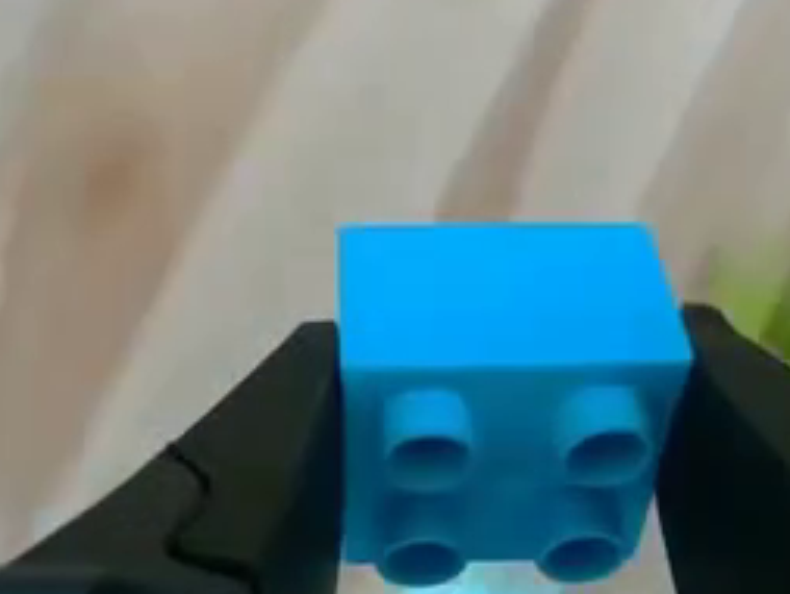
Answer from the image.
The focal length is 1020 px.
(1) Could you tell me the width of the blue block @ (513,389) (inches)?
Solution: roughly 1.1 in
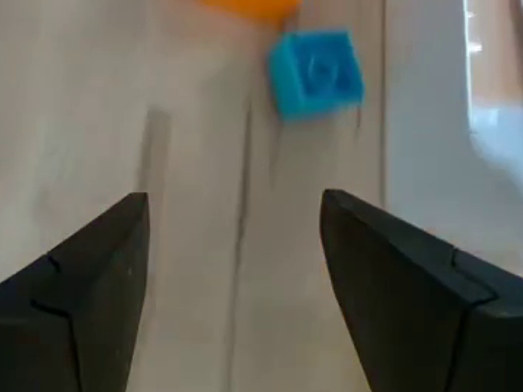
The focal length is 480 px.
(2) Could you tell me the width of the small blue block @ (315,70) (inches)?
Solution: roughly 1.5 in
